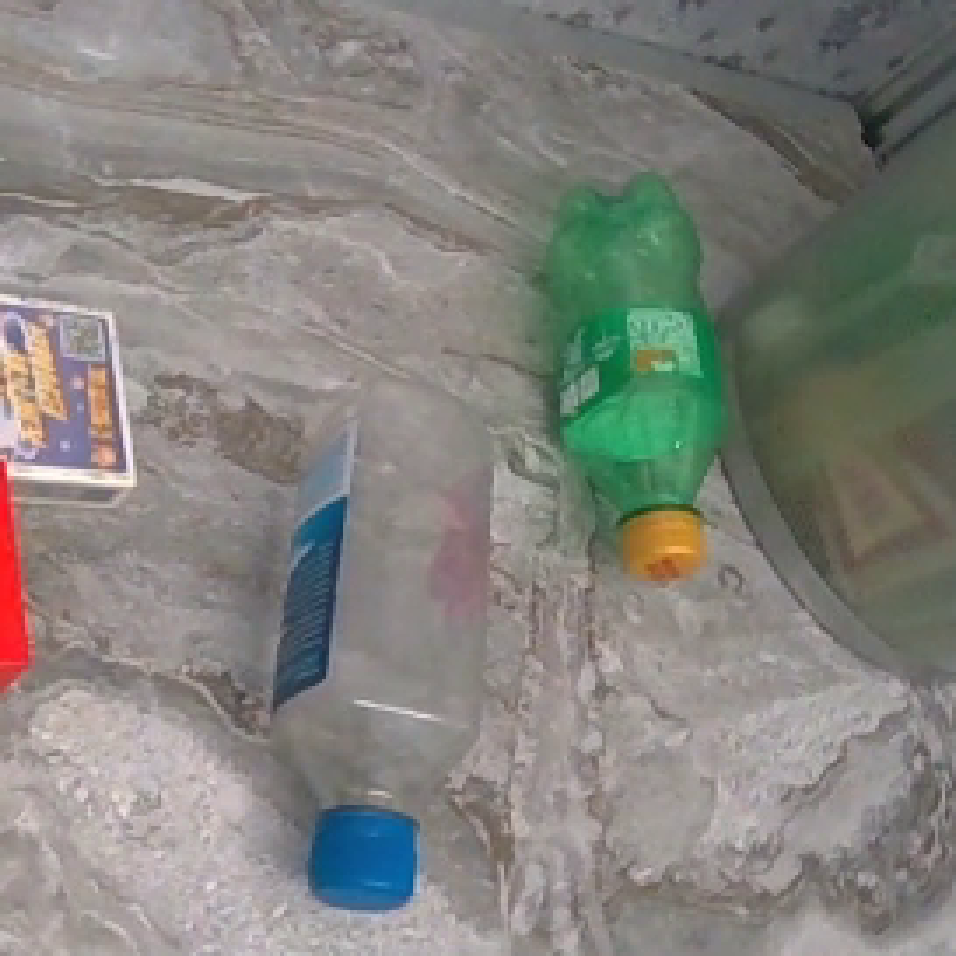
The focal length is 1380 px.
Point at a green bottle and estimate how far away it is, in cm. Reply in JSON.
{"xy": [632, 372], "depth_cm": 50.1}
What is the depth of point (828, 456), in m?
0.548
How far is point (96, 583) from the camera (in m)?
0.409
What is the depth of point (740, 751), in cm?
53.3
